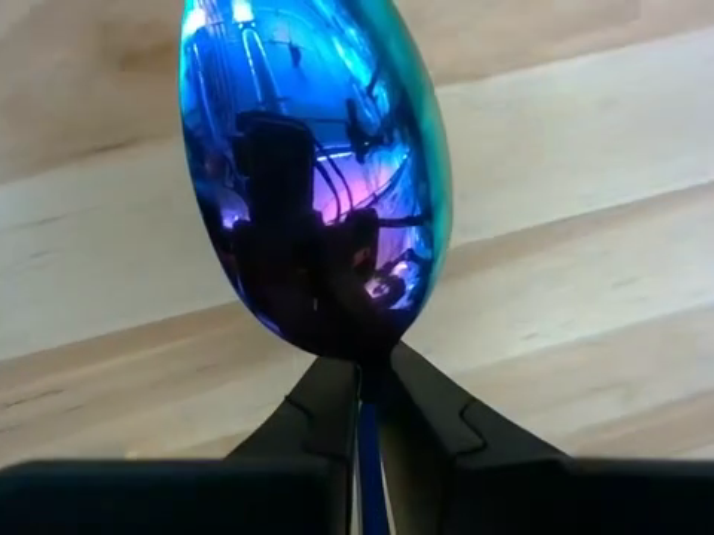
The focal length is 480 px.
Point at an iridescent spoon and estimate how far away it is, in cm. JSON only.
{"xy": [313, 131], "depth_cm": 7.3}
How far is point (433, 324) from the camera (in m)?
0.145
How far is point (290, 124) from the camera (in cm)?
7.2
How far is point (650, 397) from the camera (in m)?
0.180
